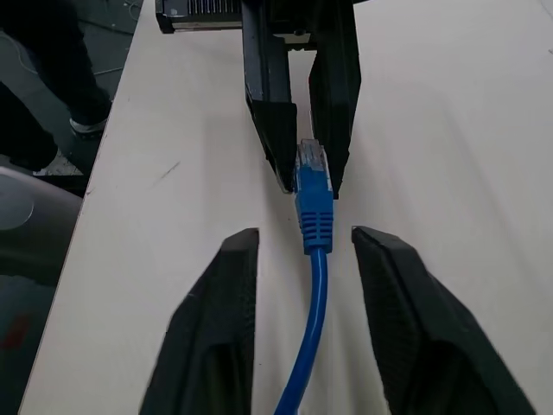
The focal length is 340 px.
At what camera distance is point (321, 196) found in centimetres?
11.5

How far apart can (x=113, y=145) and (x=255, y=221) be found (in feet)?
0.33

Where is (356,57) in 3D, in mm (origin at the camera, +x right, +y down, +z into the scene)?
(31, -56, 127)

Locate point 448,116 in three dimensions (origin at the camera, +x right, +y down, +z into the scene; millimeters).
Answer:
(120, -63, 231)

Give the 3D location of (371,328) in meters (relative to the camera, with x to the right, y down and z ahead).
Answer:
(0.025, 0.031, 0.086)

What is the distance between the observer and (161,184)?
19.4 centimetres

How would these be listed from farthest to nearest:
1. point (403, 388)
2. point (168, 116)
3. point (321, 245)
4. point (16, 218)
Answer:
point (16, 218) → point (168, 116) → point (321, 245) → point (403, 388)

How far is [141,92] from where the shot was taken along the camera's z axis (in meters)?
0.23

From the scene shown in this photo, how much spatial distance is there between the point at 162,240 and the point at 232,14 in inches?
4.39

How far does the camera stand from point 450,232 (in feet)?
0.62

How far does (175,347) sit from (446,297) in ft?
0.17

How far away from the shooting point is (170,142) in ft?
0.68

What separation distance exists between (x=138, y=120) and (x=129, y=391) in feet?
0.50

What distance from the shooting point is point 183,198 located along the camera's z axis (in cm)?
19.0

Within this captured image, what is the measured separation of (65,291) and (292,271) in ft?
0.36

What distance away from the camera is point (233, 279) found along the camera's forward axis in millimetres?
73

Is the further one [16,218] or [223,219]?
[16,218]

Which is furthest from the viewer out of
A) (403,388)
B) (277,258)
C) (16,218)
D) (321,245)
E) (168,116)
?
(16,218)

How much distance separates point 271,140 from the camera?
12.2 centimetres

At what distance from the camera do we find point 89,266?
17.0 cm

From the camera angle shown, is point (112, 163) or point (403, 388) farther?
point (112, 163)

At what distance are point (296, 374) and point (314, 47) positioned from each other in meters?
0.12

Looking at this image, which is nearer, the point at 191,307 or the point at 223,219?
the point at 191,307
